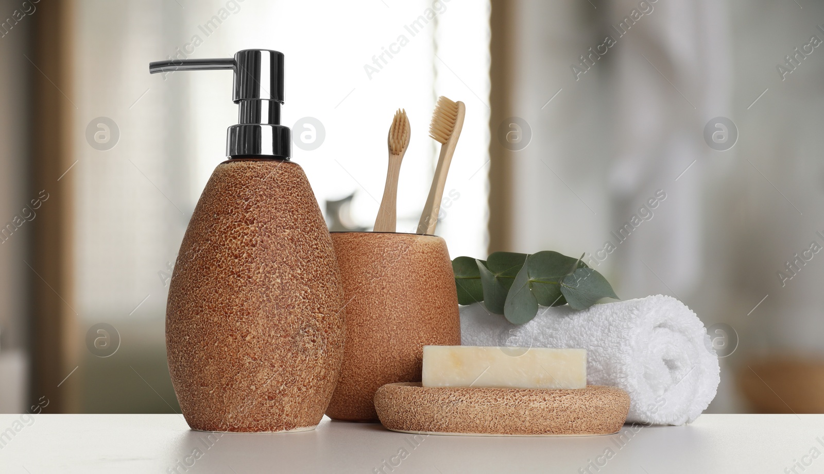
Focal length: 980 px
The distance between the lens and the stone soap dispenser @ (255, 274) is 43.2 centimetres.
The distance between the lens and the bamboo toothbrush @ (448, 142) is 53.5 centimetres.
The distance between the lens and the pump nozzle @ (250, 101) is 45.6 centimetres.
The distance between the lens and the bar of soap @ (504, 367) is 45.3 centimetres.
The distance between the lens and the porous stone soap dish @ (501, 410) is 43.4 centimetres.
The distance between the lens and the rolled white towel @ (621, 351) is 50.7 centimetres.
